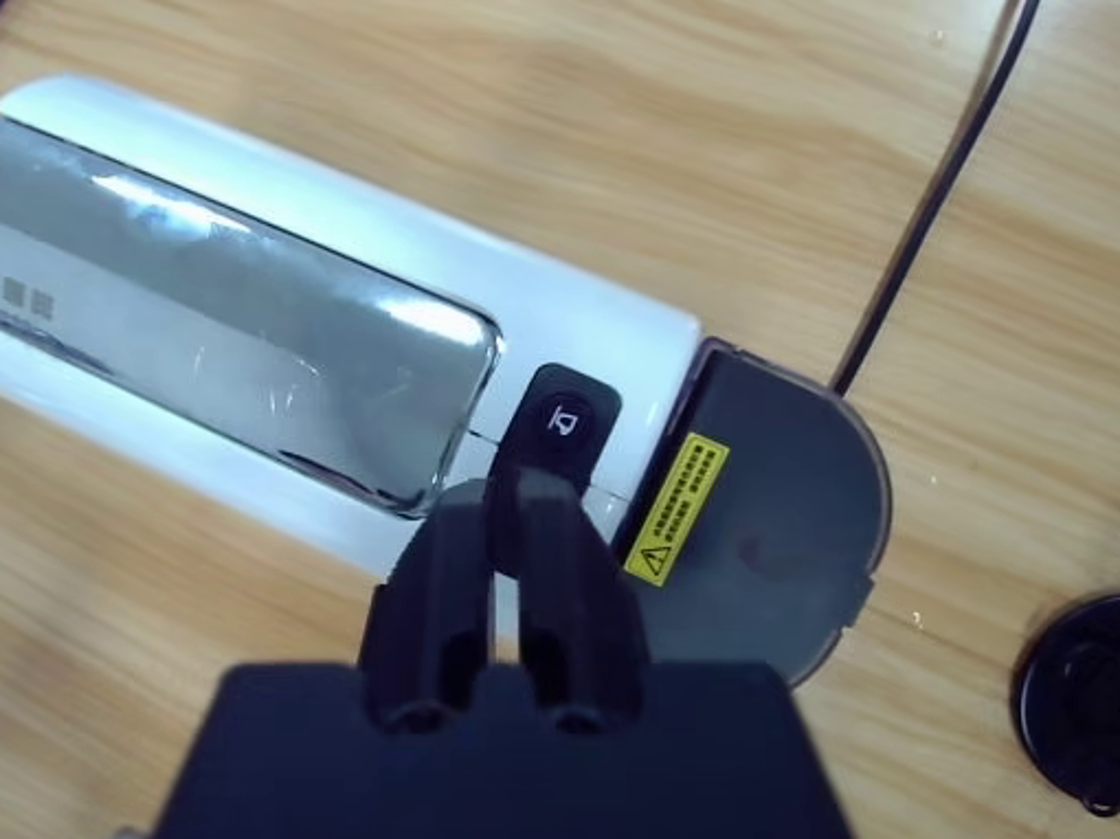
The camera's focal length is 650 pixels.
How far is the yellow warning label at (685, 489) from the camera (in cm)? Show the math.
True size ~ 4.5 cm
Endpoints: (641, 579), (711, 439)
Size in pixels = sqrt((711 - 641)**2 + (579 - 439)**2) = 157 px
Distance from the camera = focal length * true size / size in pixels = 650 * 4.5 / 157 = 18.6 cm
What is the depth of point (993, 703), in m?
0.34
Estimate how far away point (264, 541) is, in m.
0.39
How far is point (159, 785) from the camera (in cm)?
41.2
